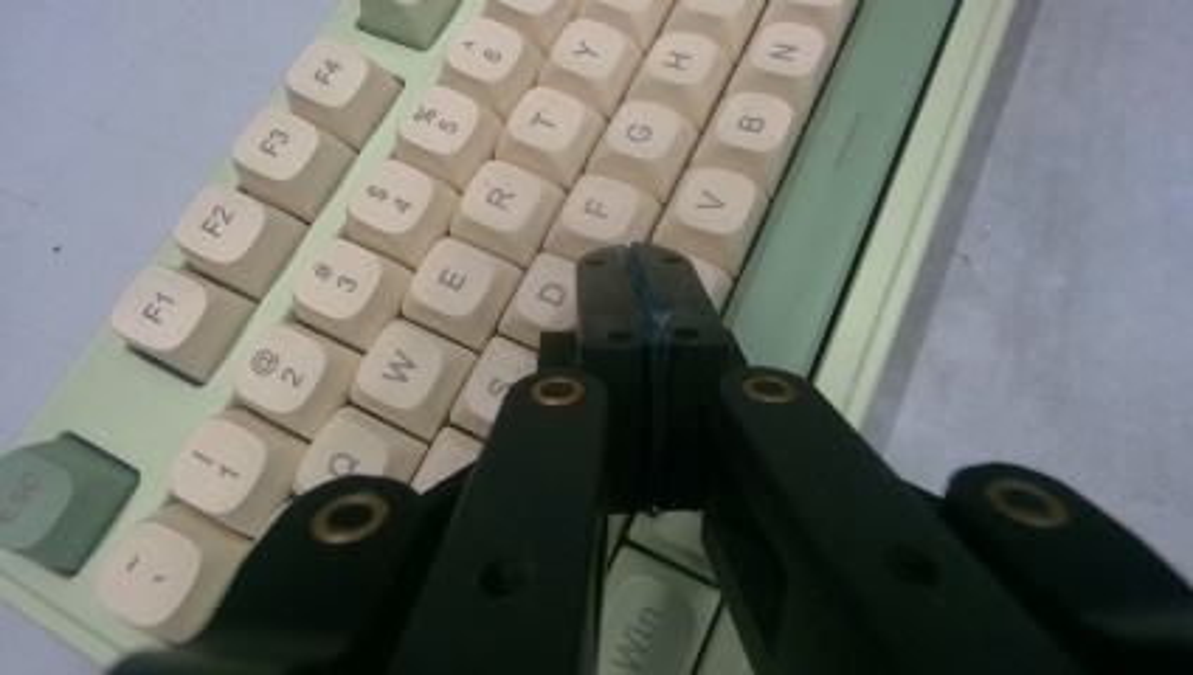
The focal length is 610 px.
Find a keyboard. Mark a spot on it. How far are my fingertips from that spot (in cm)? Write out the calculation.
Where the fingertips would meet: at (624, 311), depth ≈ 10.8 cm
Keyboard: at (482, 139), depth ≈ 12.3 cm
Ahead = object depth - fingertip depth = 12.3 - 10.8 = 1.5 cm
Right of the fingertips ≈ -2.8 cm
Down from the fingertips ≈ -3.6 cm
Distance = √(ahead² + right² + down²) = √(1.5² + (-2.8)² + (-3.6)²) = 4.8 cm
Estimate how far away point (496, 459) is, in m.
0.065
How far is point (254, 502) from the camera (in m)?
0.103
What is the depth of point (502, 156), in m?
0.123
